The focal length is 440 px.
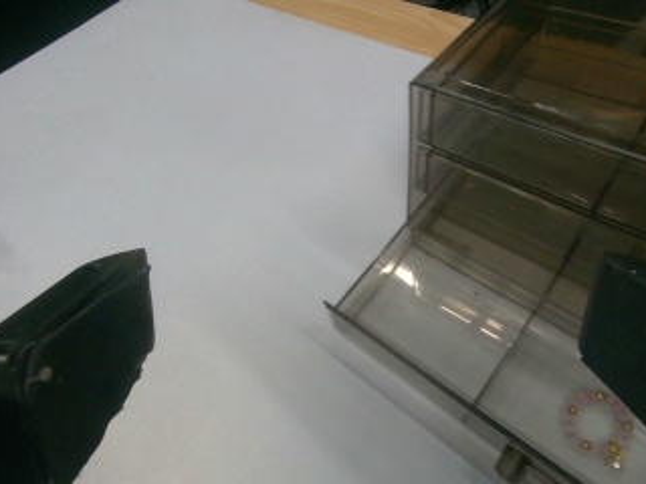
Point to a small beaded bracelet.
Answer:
[598, 428]

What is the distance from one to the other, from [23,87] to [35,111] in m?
0.06

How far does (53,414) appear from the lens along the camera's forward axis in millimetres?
60

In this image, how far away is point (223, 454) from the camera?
0.21 meters

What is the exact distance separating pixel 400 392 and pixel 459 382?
28mm

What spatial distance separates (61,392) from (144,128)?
0.34 metres

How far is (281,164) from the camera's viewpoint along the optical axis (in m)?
0.31

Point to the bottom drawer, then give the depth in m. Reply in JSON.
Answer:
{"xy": [457, 333], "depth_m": 0.223}

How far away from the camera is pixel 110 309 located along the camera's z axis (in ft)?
0.23

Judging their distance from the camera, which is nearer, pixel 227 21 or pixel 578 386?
pixel 578 386

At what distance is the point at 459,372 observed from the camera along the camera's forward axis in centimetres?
21.3

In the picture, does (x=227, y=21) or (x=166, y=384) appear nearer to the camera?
(x=166, y=384)

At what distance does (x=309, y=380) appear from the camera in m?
0.22

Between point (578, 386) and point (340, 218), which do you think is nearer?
point (578, 386)

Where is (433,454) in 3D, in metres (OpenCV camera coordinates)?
(0.049, 0.095, 0.194)

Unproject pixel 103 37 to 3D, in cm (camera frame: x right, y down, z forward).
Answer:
(-23.5, -22.0, 46.6)

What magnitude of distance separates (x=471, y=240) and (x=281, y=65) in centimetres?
23.5

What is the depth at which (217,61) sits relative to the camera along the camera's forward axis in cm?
40.2

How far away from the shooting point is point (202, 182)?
0.31 meters
